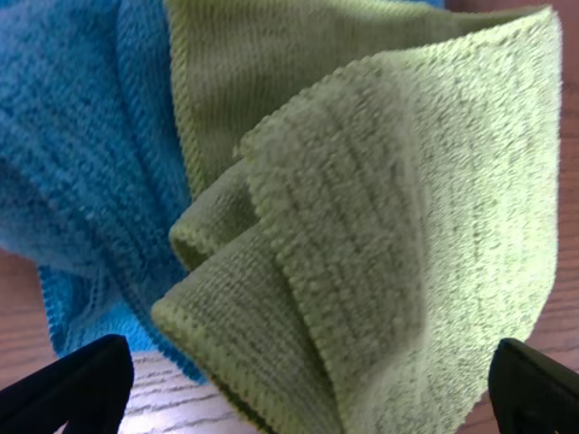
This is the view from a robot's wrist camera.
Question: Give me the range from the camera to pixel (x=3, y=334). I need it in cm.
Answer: 13.8 centimetres.

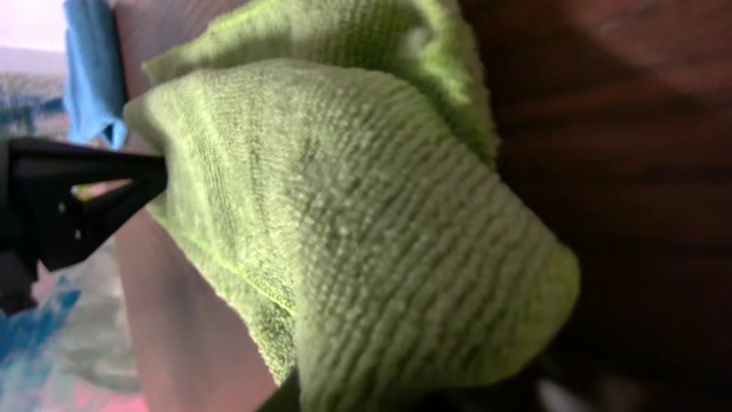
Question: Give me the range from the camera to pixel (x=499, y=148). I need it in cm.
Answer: 6.9 centimetres.

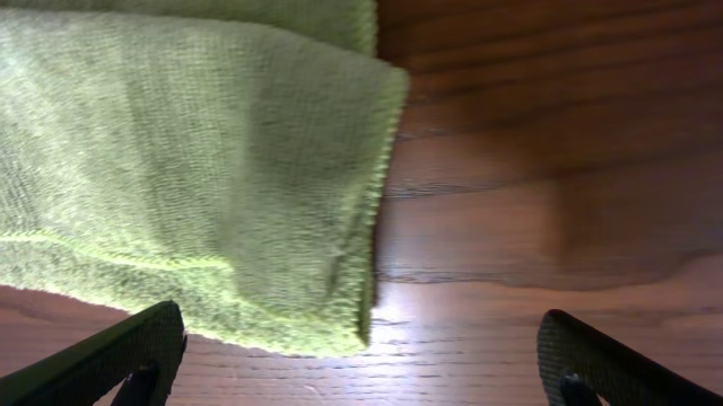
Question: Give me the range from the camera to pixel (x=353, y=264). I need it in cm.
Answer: 11.4 centimetres.

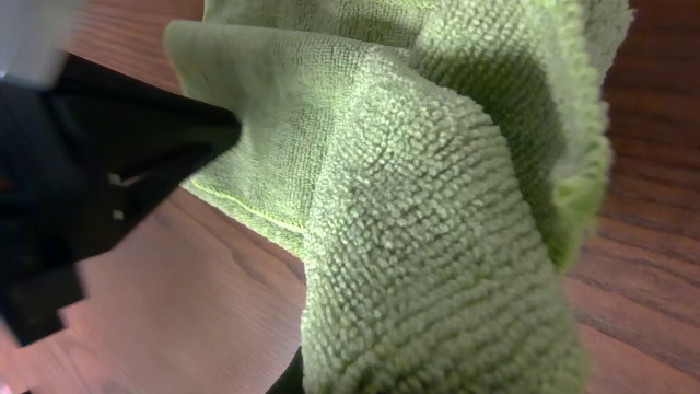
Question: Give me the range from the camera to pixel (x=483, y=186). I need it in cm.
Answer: 6.4 centimetres.

